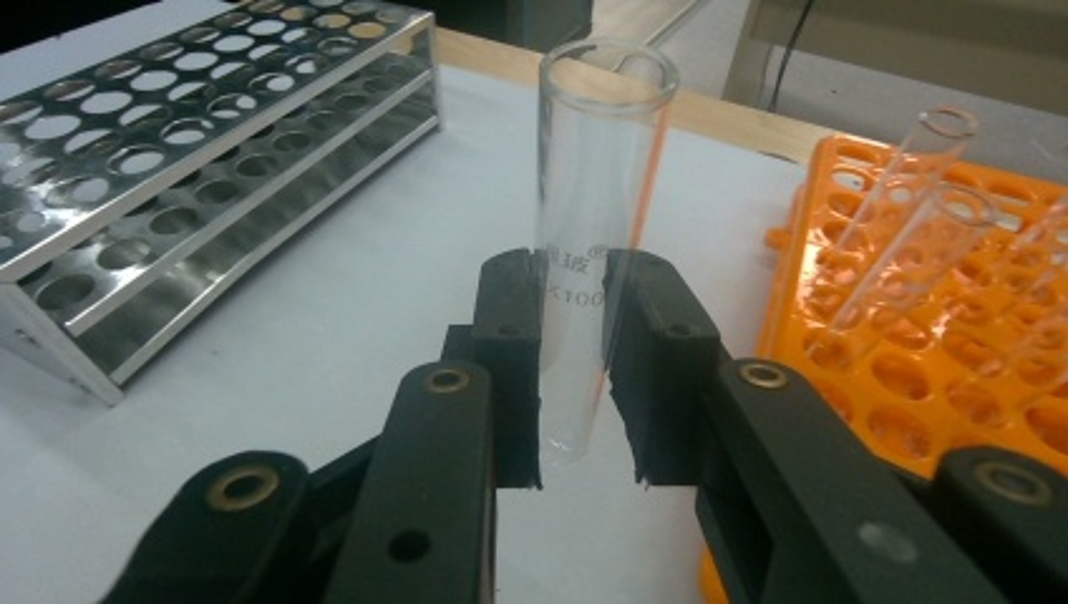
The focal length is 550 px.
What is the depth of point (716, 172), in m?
0.340
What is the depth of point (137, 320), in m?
0.220
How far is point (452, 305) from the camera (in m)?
0.258
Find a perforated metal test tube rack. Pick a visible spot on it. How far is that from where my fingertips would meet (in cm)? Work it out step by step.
Where the fingertips would meet: at (576, 333), depth ≈ 11.2 cm
Perforated metal test tube rack: at (182, 152), depth ≈ 20.9 cm
Forward = object depth - fingertip depth = 20.9 - 11.2 = 9.7 cm
Right of the fingertips ≈ -14.4 cm
Down from the fingertips ≈ -6.4 cm
Total distance = √(forward² + right² + down²) = √(9.7² + (-14.4)² + (-6.4)²) = 18.5 cm
